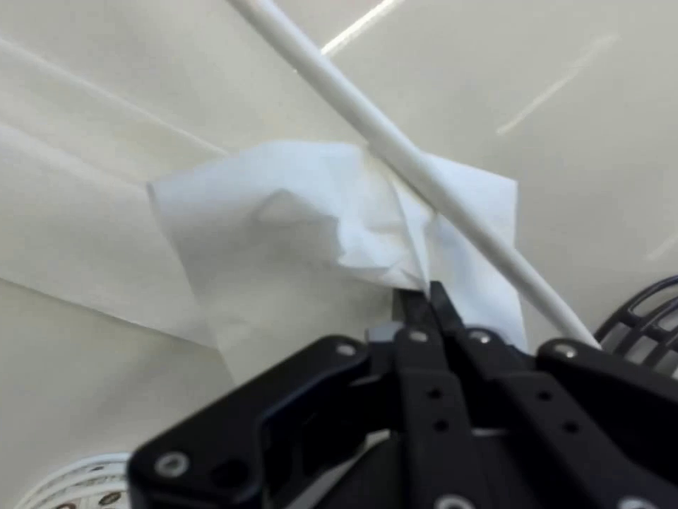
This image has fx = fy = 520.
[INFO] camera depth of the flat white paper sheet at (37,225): 19 centimetres
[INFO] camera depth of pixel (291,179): 15 centimetres
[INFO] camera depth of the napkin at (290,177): 15 centimetres
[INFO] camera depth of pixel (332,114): 22 centimetres
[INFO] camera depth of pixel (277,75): 21 centimetres
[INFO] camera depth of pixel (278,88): 21 centimetres
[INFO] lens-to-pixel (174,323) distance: 22 centimetres
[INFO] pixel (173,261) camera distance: 22 centimetres
